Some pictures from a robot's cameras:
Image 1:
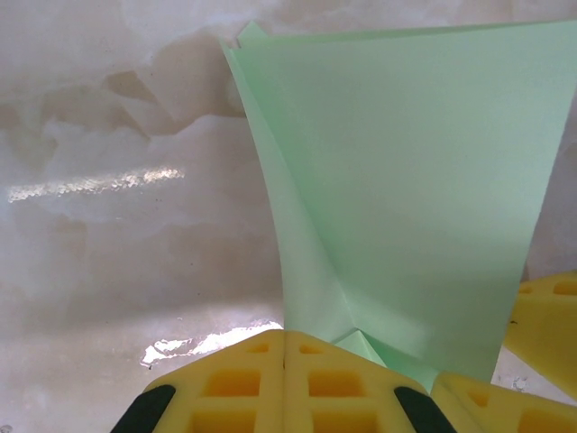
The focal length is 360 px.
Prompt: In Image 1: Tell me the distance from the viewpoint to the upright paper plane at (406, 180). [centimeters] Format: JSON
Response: {"value_cm": 10.0}

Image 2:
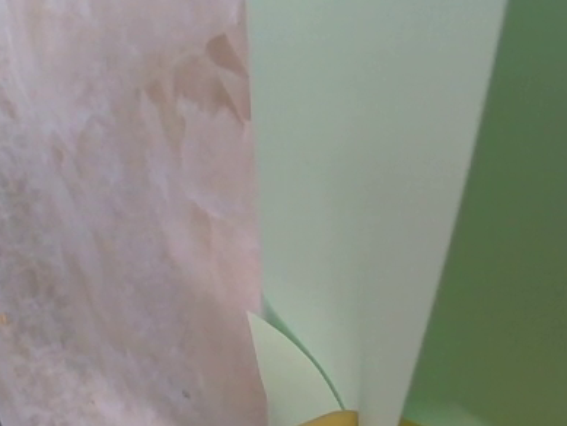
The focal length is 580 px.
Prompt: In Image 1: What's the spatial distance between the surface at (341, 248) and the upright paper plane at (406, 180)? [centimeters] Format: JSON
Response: {"value_cm": 3.0}

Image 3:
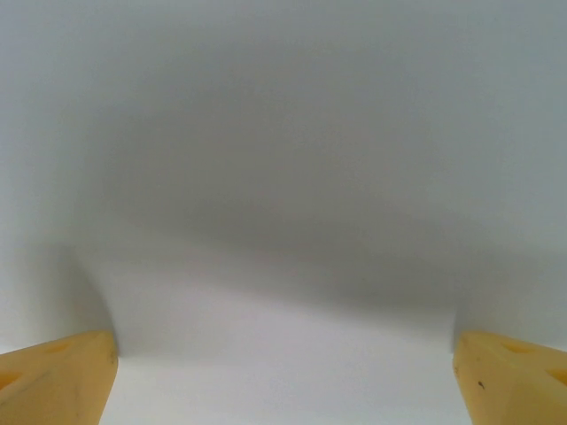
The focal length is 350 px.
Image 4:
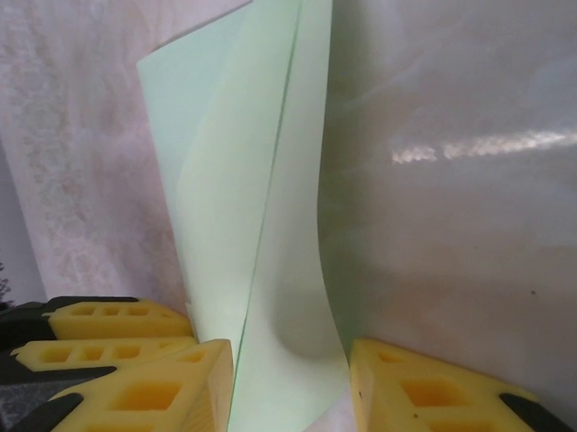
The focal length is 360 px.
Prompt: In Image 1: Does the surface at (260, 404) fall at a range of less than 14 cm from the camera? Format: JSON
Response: {"value": true}

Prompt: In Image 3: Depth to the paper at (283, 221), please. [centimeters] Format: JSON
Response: {"value_cm": 8.3}

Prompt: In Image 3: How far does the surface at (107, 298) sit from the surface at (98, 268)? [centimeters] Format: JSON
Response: {"value_cm": 0.9}

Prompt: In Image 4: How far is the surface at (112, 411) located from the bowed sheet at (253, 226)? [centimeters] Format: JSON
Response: {"value_cm": 6.4}

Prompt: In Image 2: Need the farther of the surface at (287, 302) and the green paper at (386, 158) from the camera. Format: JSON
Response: {"value": "surface at (287, 302)"}

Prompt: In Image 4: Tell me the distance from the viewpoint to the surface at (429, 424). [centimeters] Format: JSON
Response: {"value_cm": 5.6}

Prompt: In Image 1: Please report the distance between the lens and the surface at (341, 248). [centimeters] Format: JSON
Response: {"value_cm": 11.6}

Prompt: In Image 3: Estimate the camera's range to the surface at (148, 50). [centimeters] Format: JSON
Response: {"value_cm": 6.9}

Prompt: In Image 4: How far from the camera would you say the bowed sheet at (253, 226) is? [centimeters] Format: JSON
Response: {"value_cm": 11.2}

